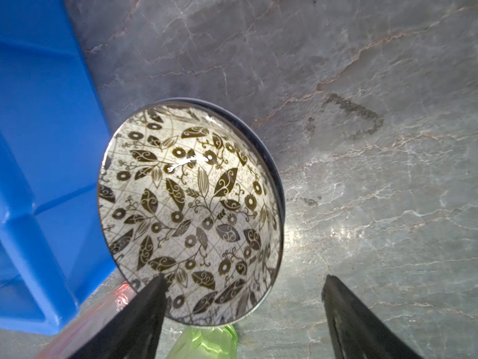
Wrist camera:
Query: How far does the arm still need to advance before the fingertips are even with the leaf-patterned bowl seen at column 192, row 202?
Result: Approx. 7.1 cm.
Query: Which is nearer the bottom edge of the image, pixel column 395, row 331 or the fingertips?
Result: Pixel column 395, row 331.
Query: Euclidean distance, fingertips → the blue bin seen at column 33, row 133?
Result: Approx. 15.3 cm.
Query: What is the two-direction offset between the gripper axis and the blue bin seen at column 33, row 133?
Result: 13.1 cm to the left, 5.1 cm up.
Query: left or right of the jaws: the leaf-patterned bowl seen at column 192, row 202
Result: Left.
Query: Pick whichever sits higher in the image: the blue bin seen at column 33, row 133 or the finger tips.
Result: The blue bin seen at column 33, row 133.
